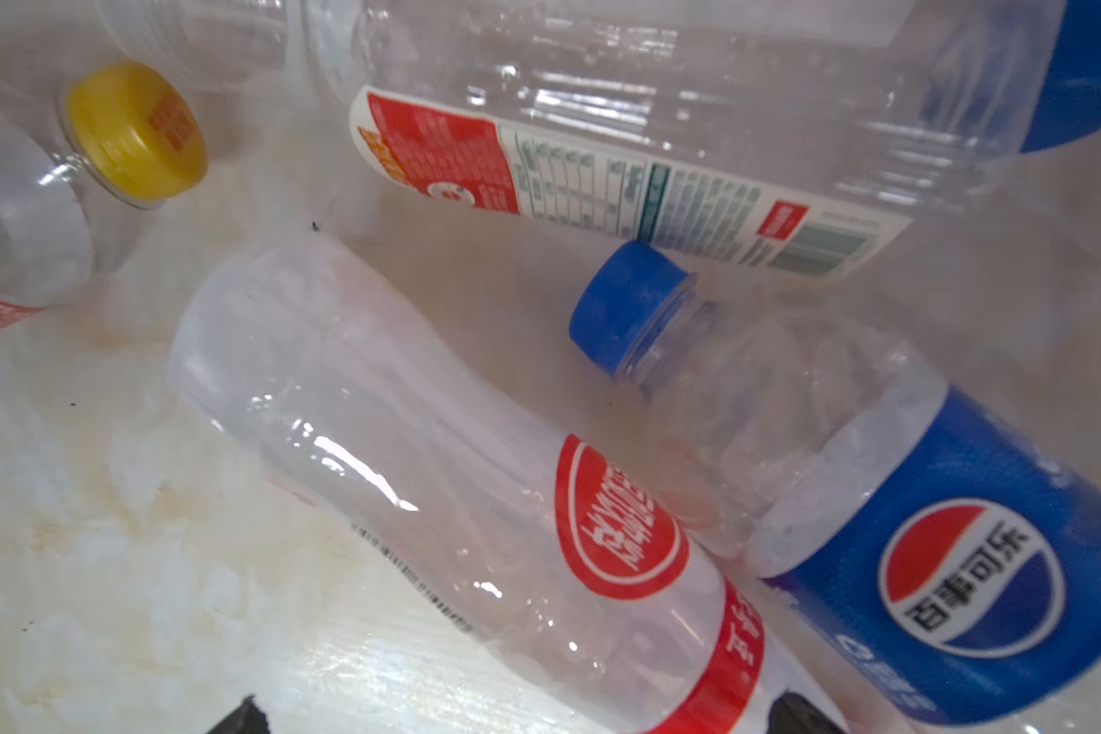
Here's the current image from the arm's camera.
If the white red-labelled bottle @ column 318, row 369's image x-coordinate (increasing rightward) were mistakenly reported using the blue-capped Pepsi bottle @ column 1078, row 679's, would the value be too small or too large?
too large

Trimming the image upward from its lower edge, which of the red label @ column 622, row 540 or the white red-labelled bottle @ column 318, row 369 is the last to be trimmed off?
the white red-labelled bottle

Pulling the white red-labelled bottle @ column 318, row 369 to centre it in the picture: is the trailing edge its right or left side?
left

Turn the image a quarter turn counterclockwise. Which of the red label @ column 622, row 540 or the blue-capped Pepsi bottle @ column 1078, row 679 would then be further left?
the red label

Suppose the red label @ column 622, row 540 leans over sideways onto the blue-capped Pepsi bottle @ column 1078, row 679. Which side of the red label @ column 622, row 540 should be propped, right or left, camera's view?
right

